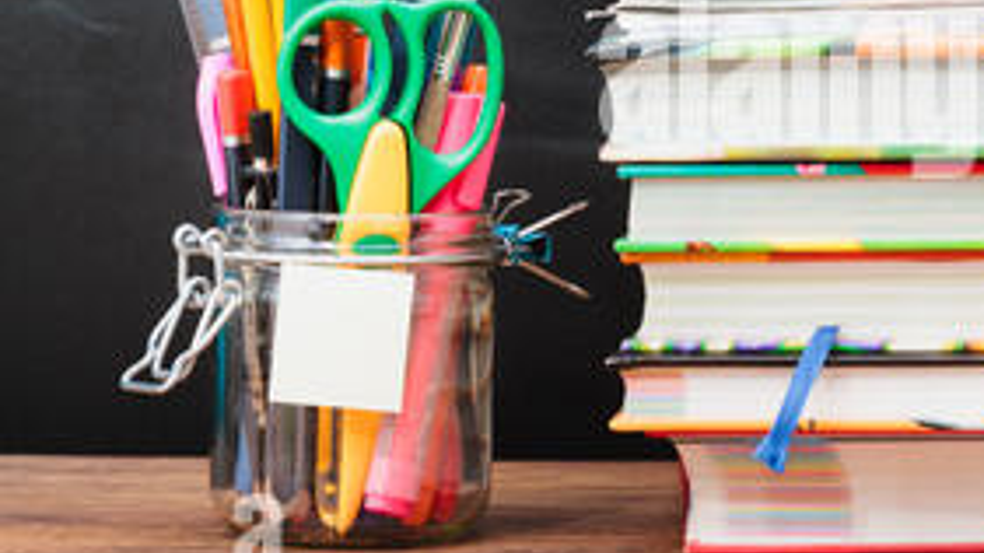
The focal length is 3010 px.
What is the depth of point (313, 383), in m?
0.912
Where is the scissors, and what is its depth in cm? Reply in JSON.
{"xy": [379, 180], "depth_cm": 92.2}
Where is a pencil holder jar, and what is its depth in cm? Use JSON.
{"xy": [341, 369], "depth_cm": 91.3}
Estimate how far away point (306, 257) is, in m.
0.926
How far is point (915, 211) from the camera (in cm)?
90.0
